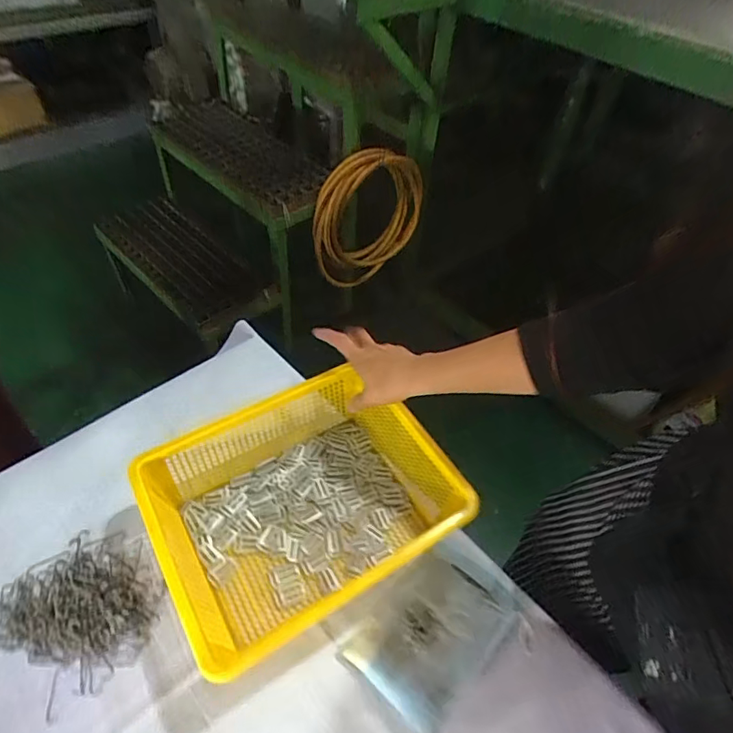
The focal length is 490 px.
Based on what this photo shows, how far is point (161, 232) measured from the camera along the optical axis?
1.49m

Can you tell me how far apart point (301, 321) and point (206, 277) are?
420mm

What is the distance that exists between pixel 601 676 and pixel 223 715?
0.38 meters

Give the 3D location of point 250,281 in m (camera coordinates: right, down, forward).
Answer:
(-0.353, -0.260, 1.482)

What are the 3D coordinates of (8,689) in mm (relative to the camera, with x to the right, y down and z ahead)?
(-342, 309, 465)

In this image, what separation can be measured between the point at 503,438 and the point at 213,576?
0.98m

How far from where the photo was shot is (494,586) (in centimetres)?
53.9

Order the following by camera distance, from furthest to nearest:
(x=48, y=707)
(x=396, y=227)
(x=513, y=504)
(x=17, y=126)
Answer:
(x=17, y=126), (x=396, y=227), (x=513, y=504), (x=48, y=707)

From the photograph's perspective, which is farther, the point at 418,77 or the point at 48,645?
the point at 418,77

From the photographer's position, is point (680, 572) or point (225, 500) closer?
point (680, 572)

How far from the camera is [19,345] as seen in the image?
1.60 metres

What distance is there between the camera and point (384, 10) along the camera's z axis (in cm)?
128.0

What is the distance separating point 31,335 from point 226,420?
4.613 ft

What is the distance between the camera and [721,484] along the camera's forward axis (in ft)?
1.26

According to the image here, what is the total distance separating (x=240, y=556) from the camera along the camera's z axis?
0.56 metres

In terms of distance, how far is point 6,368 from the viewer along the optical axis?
140.4 centimetres

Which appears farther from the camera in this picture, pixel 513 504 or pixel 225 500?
pixel 513 504

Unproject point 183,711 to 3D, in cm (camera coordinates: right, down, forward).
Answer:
(-17.5, 32.9, 46.4)

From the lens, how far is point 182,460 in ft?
1.96

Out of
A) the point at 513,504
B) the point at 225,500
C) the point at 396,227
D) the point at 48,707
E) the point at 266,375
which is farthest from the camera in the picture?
the point at 396,227

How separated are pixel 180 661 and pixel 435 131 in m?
1.52

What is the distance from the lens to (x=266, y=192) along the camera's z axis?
1.26m

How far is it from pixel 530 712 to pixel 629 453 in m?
0.28
